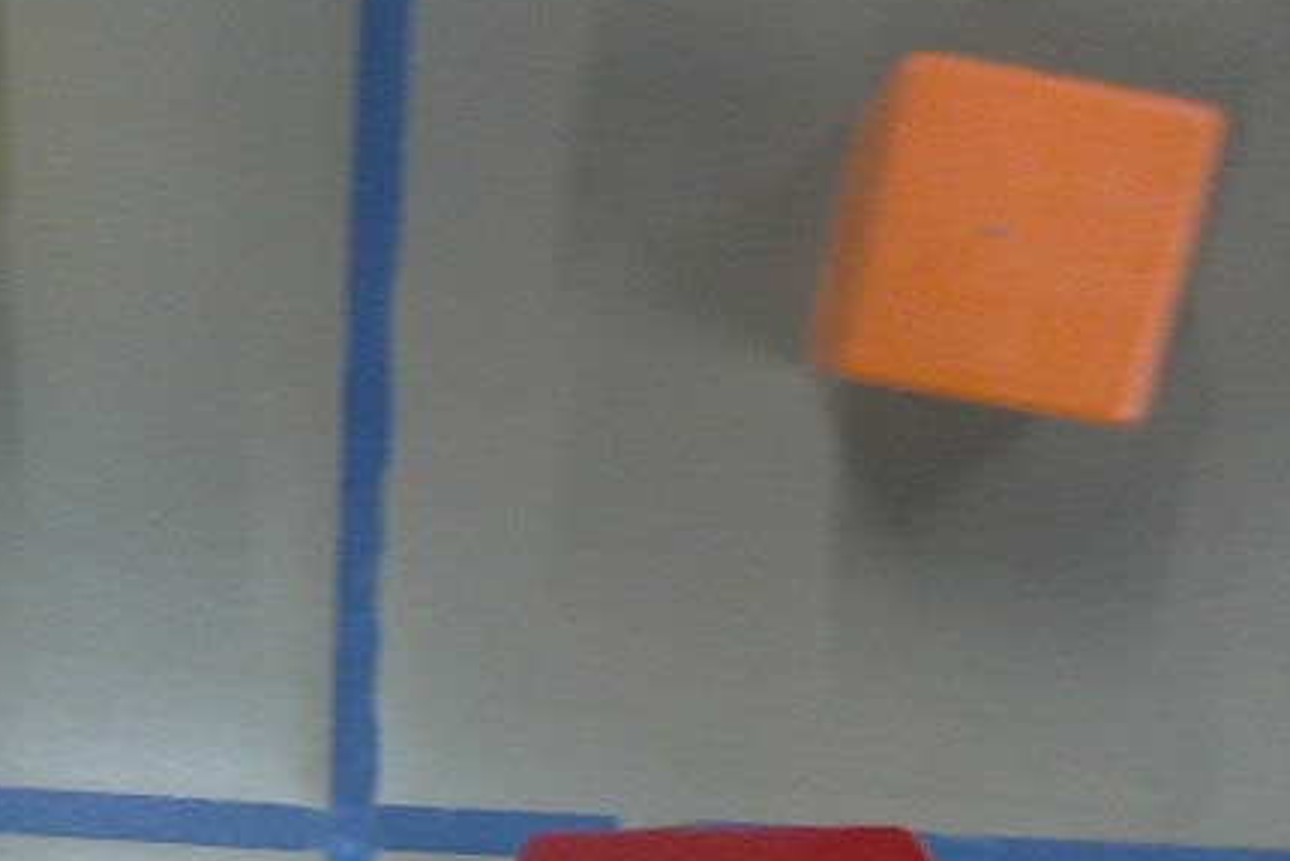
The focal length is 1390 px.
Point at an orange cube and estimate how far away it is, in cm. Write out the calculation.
Position in the image: (1027, 241)
Edges: (983, 404), (1049, 74)
Apparent size = sqrt((1049 - 983)^2 + (404 - 74)^2) = 337 px
True size ≈ 5.0 cm
Distance = focal length * true size / apparent size = 1390 * 5.0 / 337 = 20.6 cm
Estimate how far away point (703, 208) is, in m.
0.26
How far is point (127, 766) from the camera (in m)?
0.28
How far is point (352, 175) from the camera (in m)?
0.26
